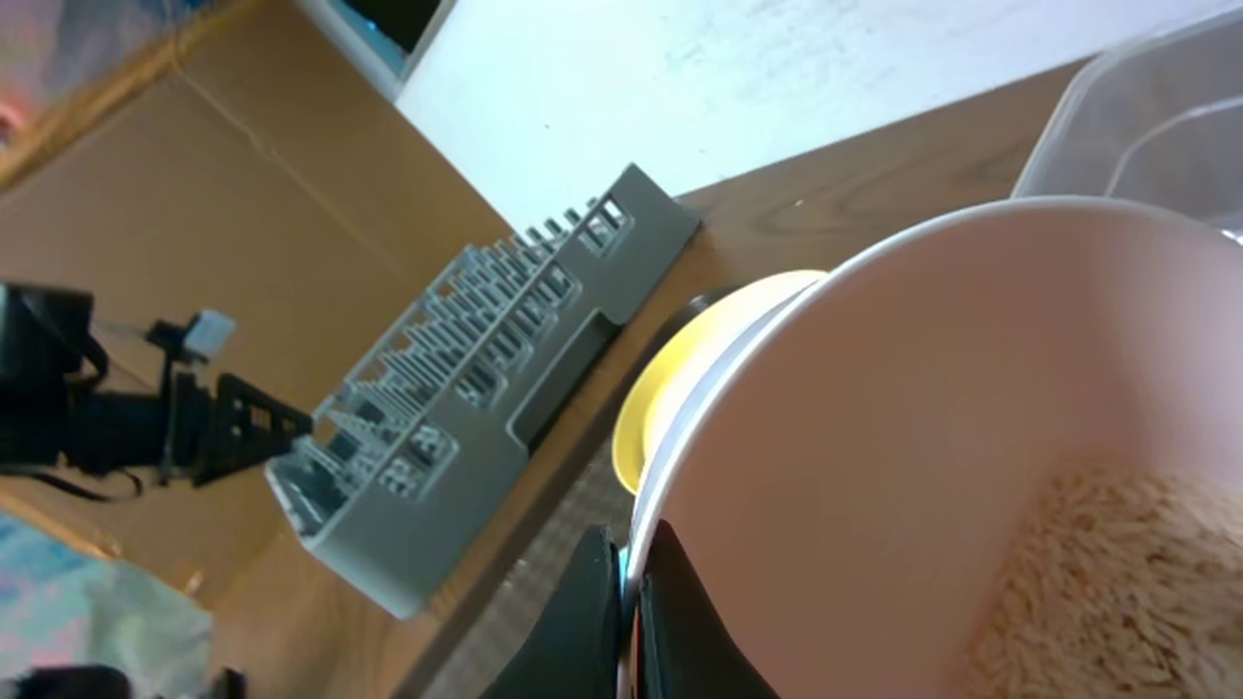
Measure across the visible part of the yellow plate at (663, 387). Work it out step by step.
Real size ≈ 17.3 cm
Opposite edges: (614, 460), (773, 276)
Size in the image = √((773 − 614)² + (460 − 276)²) = 243 px
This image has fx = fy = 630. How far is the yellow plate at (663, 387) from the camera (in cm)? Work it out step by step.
Distance from the camera = focal length × real size / size in the image = 630 × 17.3 / 243 = 44.9 cm
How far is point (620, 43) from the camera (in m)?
0.672
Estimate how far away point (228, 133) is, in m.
0.990
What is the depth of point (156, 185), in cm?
94.5
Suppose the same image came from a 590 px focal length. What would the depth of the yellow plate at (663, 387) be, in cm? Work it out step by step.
Distance from the camera = focal length × real size / size in the image = 590 × 17.3 / 243 = 42.0 cm
